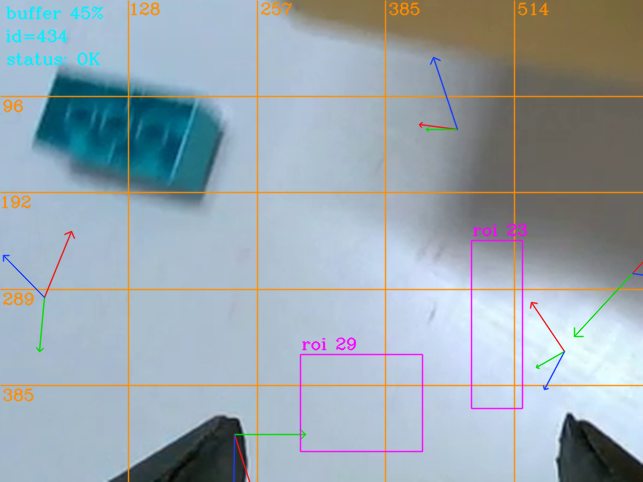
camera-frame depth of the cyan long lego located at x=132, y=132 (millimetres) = 332
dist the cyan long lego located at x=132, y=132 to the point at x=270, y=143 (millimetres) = 51
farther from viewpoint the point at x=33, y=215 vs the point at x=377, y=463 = point at x=33, y=215
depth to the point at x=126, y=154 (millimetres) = 333
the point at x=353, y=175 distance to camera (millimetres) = 318
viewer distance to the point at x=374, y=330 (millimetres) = 299
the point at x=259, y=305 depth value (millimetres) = 317
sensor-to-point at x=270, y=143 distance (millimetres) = 333
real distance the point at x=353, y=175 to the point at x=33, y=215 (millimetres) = 137
